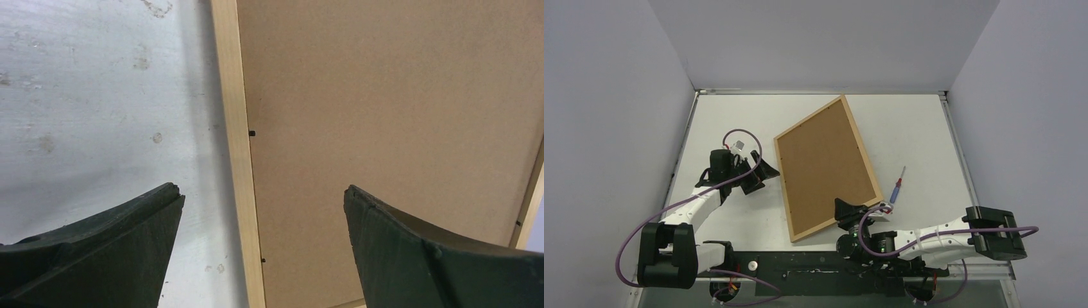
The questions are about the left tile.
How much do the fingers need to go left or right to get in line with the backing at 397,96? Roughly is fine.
right 4 in

